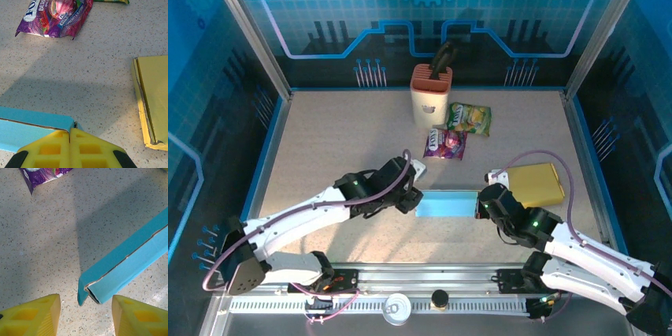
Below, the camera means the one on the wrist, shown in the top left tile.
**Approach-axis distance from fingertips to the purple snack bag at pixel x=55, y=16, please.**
261 millimetres or so.

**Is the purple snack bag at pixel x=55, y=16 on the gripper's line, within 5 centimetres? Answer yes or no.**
No

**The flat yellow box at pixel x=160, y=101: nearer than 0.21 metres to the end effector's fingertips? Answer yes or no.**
Yes

